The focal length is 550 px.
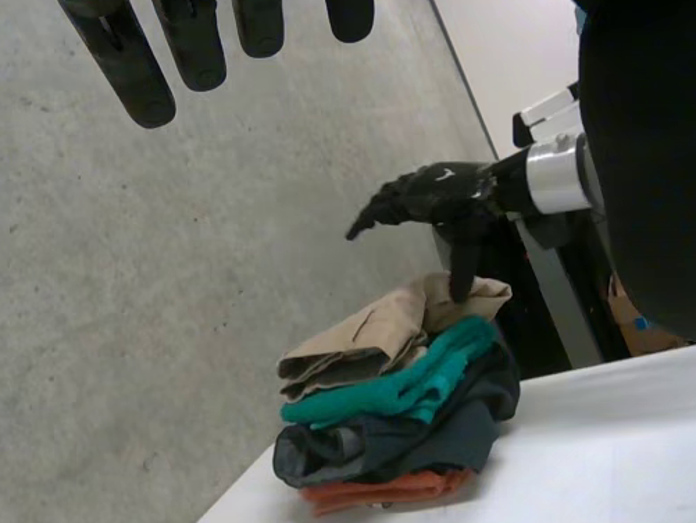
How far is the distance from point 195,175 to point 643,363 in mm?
732

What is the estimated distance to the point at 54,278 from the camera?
0.69 meters

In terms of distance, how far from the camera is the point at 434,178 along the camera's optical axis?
0.52 meters

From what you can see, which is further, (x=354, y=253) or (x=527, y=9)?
(x=527, y=9)

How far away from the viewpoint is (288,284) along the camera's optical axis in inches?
41.79

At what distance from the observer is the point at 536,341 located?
6.315 feet

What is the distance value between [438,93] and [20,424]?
195.6 cm

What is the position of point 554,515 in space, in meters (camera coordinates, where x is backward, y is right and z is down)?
(-0.444, 0.170, 0.208)

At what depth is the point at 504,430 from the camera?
601mm

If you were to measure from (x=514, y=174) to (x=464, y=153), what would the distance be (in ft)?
6.04

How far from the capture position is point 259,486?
759 mm

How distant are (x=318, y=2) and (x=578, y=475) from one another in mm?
1444

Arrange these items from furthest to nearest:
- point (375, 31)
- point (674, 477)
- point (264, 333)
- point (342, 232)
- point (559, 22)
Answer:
point (559, 22) > point (375, 31) > point (342, 232) > point (264, 333) > point (674, 477)

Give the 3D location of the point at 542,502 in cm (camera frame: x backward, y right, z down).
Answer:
(-46.5, 16.7, 20.7)

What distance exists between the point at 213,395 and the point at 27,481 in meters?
0.28

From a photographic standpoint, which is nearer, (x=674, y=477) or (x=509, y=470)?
(x=674, y=477)

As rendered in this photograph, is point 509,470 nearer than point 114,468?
Yes

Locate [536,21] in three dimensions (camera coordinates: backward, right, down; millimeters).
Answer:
(-2264, 804, -1022)

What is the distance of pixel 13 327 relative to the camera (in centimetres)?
63.1

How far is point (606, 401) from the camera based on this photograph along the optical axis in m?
0.57

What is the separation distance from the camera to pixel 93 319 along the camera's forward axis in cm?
71.5

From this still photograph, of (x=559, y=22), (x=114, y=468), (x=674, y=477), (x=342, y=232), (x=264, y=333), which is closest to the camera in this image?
(x=674, y=477)

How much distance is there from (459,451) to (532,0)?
7.451ft
